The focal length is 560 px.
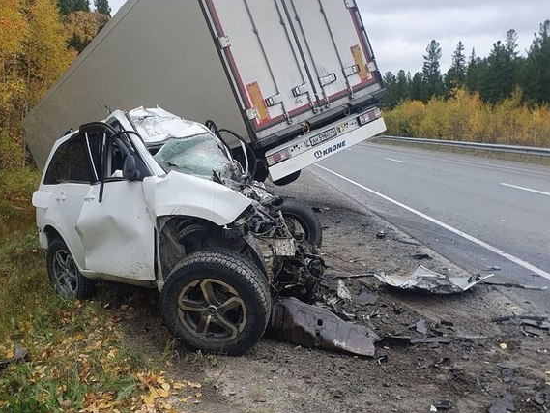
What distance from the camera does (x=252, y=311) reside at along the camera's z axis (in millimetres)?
3991

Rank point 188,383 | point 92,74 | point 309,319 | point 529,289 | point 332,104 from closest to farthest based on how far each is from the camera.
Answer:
point 188,383 < point 309,319 < point 529,289 < point 332,104 < point 92,74

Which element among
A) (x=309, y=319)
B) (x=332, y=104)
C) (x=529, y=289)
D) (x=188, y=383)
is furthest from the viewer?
(x=332, y=104)

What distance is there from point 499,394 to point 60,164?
459 cm

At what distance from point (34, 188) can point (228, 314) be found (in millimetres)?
16328

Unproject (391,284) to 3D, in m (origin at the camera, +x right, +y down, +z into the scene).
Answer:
(1.18, 0.79, 5.62)

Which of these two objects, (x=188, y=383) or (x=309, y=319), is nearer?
(x=188, y=383)

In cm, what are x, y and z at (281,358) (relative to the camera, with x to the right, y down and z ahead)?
(5, 112, 417)

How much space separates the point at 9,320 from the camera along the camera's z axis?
5.26 m

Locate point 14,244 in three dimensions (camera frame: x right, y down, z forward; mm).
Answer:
(-4622, 664, 9893)

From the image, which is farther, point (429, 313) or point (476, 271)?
point (476, 271)

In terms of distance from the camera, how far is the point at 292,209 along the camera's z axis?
21.2ft

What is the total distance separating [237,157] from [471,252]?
3416 mm

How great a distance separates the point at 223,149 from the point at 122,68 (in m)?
4.12

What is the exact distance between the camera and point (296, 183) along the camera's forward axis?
1459 centimetres

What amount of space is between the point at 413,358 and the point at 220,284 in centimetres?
153

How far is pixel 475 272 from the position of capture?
20.8 ft

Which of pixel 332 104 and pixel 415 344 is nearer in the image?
pixel 415 344

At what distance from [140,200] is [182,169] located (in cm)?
47

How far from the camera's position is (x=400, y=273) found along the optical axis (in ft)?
20.7

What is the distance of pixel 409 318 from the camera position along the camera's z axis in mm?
4947

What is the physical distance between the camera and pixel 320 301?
5.20m

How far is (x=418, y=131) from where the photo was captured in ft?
170
